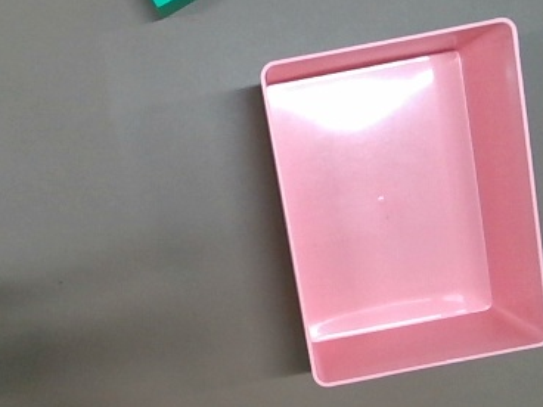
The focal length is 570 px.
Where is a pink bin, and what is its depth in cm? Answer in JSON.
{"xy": [520, 224], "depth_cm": 57.9}
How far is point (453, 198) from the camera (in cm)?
64.3
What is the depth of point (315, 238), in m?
0.649
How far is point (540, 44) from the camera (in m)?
0.619
